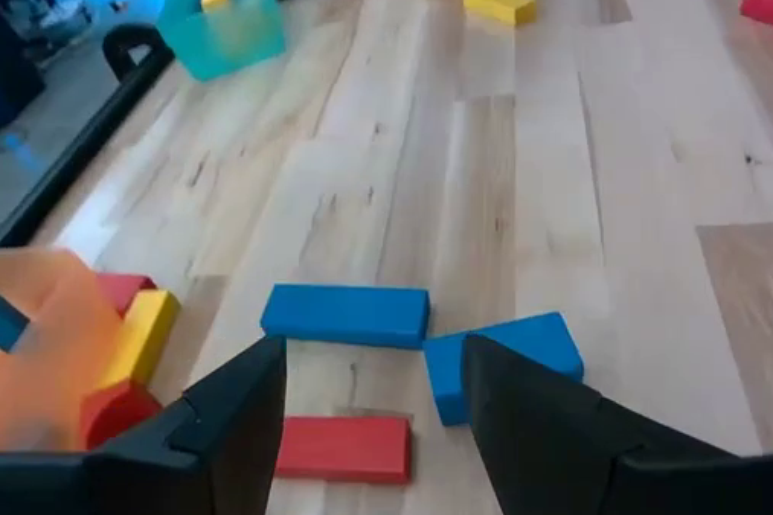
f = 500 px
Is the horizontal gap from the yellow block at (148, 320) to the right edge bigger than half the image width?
Yes
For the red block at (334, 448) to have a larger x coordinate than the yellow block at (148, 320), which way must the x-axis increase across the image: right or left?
Right
